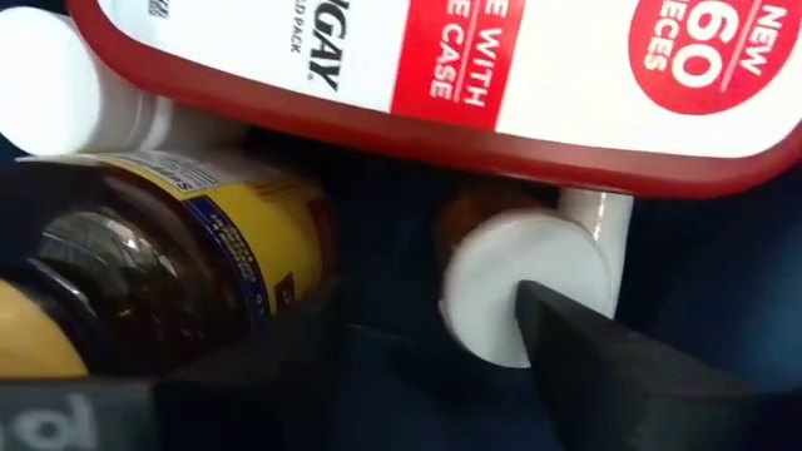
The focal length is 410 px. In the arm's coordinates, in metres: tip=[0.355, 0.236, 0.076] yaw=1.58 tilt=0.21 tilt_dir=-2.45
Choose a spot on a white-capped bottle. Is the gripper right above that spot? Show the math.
White-capped bottle: at (495, 295)
Spot straight below the gripper: (441, 299)
Error right in the image ≈ 0.014 m
Error up in the image ≈ 0.004 m
Image right, in the arm's axes = (cos(yaw), sin(yaw)) = (cos(1.58), sin(1.58)) = (-0.009, 1.000)
Image up, in the arm's axes = (-sin(yaw), cos(yaw)) = (-1.000, -0.009)
Move = error right * image right + error up * image up = 0.014 * (-0.009, 1.000) + 0.004 * (-1.000, -0.009) = (-0.004, 0.014) m
Goal = tip + move = (0.355, 0.236) + (-0.004, 0.014) = (0.351, 0.250) m
Length of the move = sqrt((-0.004)^2 + 0.014^2) = 0.015 m
Lined up (within 0.02 m)? 0.015 < 0.02, so yes
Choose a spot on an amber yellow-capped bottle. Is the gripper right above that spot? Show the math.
Amber yellow-capped bottle: at (162, 251)
Spot straight below the gripper: (441, 299)
Error right in the image ≈ -0.051 m
Error up in the image ≈ 0.021 m
Image right, in the arm's axes = (cos(yaw), sin(yaw)) = (cos(1.58), sin(1.58)) = (-0.009, 1.000)
Image up, in the arm's axes = (-sin(yaw), cos(yaw)) = (-1.000, -0.009)
Move = error right * image right + error up * image up = -0.051 * (-0.009, 1.000) + 0.021 * (-1.000, -0.009) = (-0.021, -0.051) m
Goal = tip + move = (0.355, 0.236) + (-0.021, -0.051) = (0.334, 0.185) m
Length of the move = sqrt((-0.021)^2 + (-0.051)^2) = 0.055 m
Lined up (within 0.02 m)? 0.055 >= 0.02, so no
